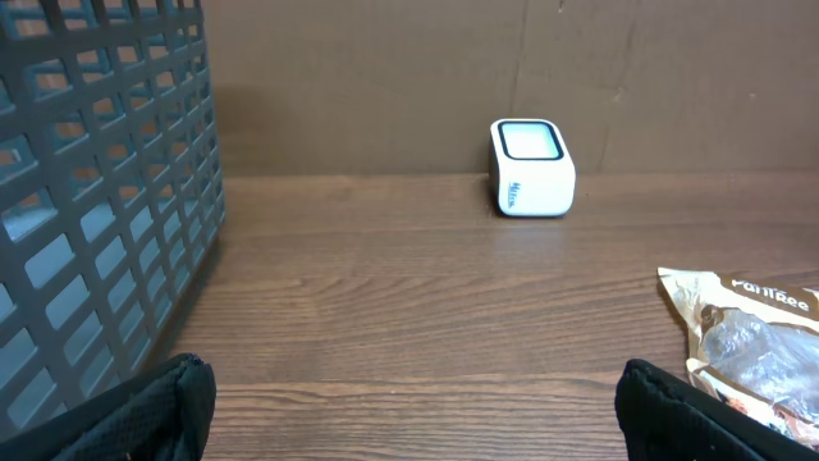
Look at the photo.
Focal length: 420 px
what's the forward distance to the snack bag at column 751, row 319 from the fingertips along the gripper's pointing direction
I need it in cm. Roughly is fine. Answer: 16 cm
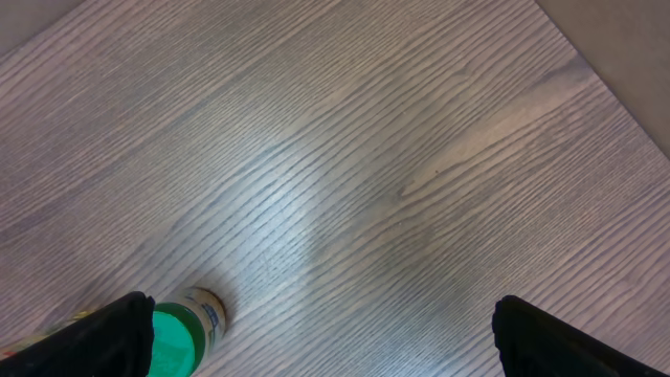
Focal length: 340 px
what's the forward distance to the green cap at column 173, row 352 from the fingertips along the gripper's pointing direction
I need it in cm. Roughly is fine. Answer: 11 cm
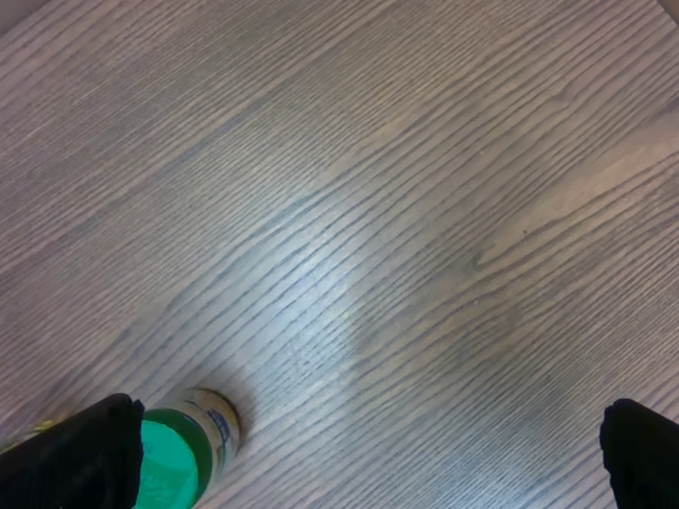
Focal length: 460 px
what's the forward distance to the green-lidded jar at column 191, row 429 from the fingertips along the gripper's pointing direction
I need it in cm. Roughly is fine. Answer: 13 cm
